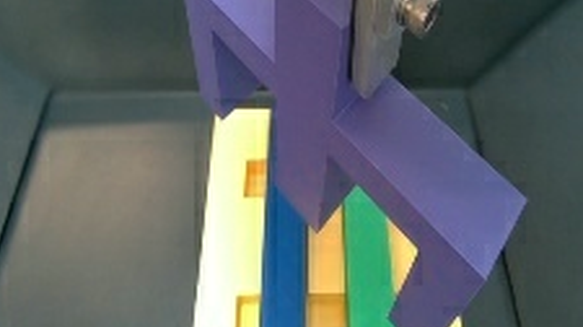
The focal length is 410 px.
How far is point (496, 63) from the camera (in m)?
0.493
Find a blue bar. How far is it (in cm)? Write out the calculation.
Location: (283, 325)
Opposite edges: (262, 262), (307, 262)
Span in the image = 307 − 262 = 45 px
Physical span ≈ 3.7 cm
Depth = focal length × physical span / span in the image = 410 × 3.7 / 45 = 33.7 cm
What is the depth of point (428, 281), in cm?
15.2
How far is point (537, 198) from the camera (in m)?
0.410
